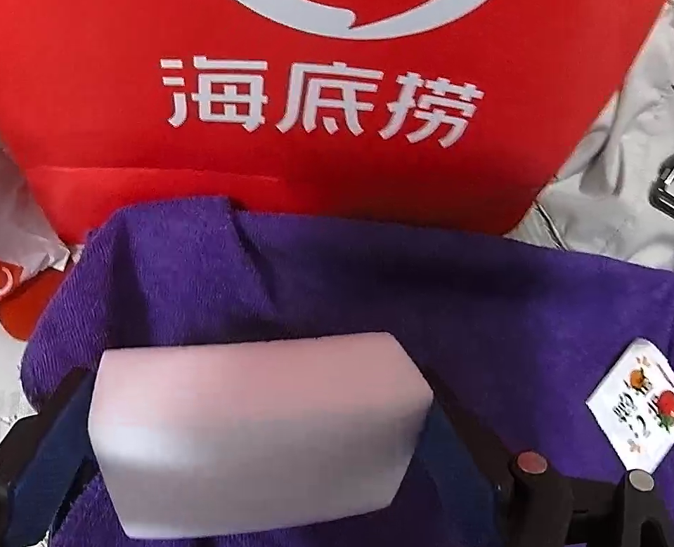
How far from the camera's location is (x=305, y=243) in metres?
0.162

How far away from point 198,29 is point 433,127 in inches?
3.06

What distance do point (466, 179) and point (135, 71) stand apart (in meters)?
0.121

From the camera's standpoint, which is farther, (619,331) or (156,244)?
(619,331)

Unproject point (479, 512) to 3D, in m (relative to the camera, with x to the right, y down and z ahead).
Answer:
(0.030, 0.046, 0.072)

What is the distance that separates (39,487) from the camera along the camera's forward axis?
62 millimetres

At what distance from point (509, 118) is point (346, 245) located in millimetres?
77

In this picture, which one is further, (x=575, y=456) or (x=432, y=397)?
(x=575, y=456)

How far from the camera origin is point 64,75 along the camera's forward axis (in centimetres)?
9.6

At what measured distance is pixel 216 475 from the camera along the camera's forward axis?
0.093 m

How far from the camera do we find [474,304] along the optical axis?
0.197 metres

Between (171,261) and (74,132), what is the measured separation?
58 millimetres

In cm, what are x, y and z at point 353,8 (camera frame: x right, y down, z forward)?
(0.7, -6.5, 9.2)

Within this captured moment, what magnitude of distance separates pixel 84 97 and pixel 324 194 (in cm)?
9.1

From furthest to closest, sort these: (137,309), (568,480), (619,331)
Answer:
(619,331)
(137,309)
(568,480)

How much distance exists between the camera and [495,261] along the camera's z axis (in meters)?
0.183

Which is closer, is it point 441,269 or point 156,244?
point 156,244

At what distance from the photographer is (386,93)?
0.390 feet

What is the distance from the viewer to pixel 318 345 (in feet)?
0.377

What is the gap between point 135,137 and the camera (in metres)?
0.124

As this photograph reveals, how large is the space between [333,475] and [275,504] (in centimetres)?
1.8

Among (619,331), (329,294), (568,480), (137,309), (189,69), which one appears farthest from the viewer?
(619,331)

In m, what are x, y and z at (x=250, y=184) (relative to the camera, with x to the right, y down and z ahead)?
(-0.030, -0.032, 0.150)
